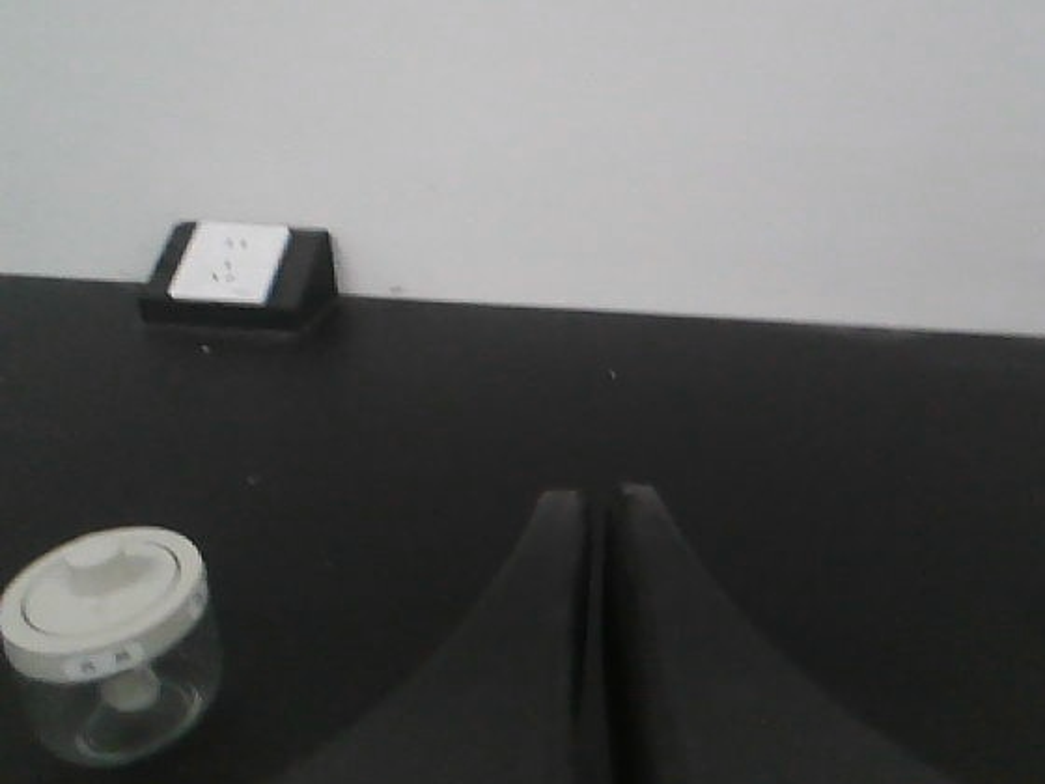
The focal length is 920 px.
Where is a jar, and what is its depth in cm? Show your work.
Location: (105, 622)
Endpoints: (90, 535), (134, 760)
Apparent size = √((134 − 90)² + (760 − 535)²) = 229 px
True size ≈ 10.3 cm
Distance = focal length × true size / apparent size = 920 × 10.3 / 229 = 41.4 cm
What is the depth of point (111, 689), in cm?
38.8
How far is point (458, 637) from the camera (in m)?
0.086
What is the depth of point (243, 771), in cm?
42.0
